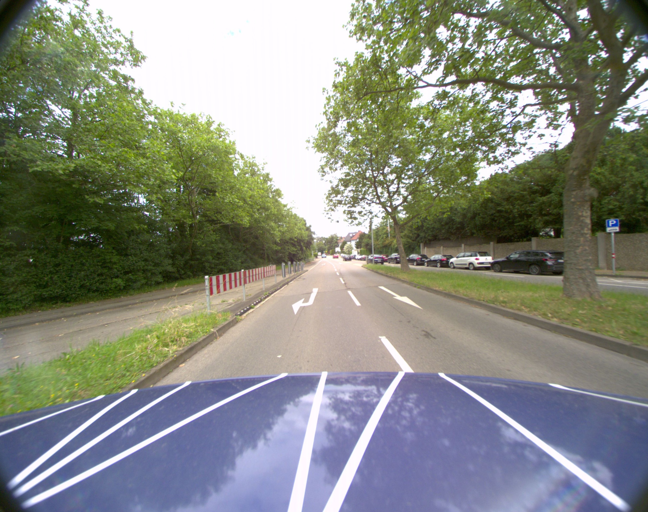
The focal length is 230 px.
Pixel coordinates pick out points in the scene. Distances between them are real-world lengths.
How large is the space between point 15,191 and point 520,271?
86.4 feet

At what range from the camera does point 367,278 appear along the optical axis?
1648 cm

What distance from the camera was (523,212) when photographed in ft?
60.1

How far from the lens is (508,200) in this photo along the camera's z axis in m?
20.6

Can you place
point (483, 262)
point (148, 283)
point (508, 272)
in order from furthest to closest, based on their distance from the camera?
point (483, 262) → point (508, 272) → point (148, 283)

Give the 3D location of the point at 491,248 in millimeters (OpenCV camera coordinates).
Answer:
(16191, -1006, 22227)

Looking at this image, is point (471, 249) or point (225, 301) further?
point (471, 249)

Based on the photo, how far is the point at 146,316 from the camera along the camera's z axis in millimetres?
8110

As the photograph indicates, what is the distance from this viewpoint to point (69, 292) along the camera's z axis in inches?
394

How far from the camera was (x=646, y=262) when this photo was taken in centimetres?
1213

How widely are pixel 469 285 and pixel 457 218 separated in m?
18.3

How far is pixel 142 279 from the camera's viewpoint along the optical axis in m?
12.7

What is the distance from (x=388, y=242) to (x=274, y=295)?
127 ft

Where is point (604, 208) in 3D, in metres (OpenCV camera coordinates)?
(16.35, -2.91, 13.31)

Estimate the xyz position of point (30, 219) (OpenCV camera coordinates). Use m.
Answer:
(-11.59, -1.53, 8.94)

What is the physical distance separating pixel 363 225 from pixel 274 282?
986 centimetres

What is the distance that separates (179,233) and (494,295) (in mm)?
24017

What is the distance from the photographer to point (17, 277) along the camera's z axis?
340 inches

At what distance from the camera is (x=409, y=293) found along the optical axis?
31.8 ft

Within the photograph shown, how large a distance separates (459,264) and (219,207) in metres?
21.1

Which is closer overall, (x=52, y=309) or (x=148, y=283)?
(x=52, y=309)

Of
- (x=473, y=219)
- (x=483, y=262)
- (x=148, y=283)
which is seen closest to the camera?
(x=148, y=283)
